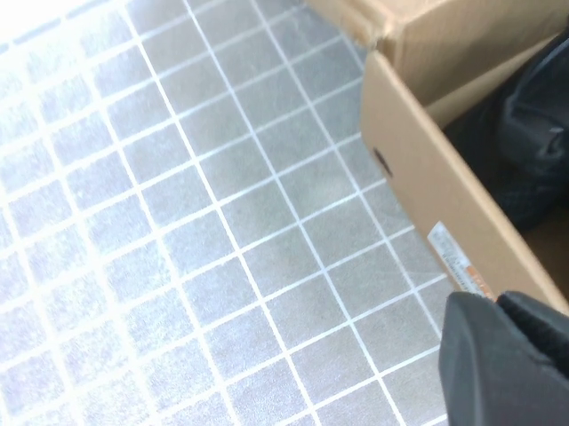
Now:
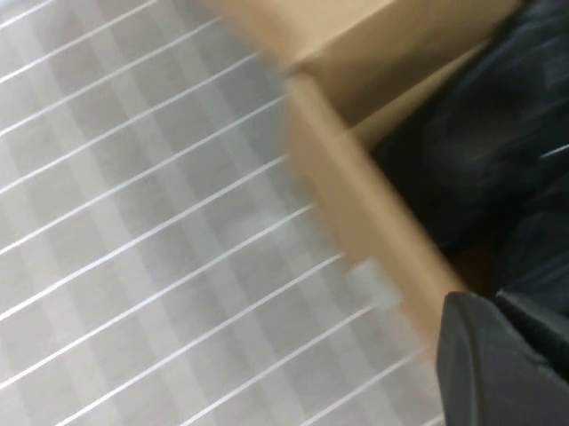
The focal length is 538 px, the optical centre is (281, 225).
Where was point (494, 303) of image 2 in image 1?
on the gripper
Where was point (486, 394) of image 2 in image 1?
on the gripper
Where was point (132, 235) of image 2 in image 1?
[227, 192]
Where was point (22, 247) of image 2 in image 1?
[132, 196]
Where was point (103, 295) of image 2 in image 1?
[199, 243]
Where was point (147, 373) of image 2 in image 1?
[233, 315]
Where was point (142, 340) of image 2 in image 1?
[231, 286]
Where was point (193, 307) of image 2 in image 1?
[277, 261]
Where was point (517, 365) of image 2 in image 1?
on the gripper
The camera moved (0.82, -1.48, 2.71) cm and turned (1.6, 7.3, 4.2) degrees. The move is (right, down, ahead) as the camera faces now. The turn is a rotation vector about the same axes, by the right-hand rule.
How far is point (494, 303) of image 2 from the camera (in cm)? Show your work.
In image 1: it moves with the camera, so can't triangulate
Depth by eye: about 10.6 cm
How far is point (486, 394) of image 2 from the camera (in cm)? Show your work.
In image 1: it moves with the camera, so can't triangulate
Depth by eye: about 7.2 cm
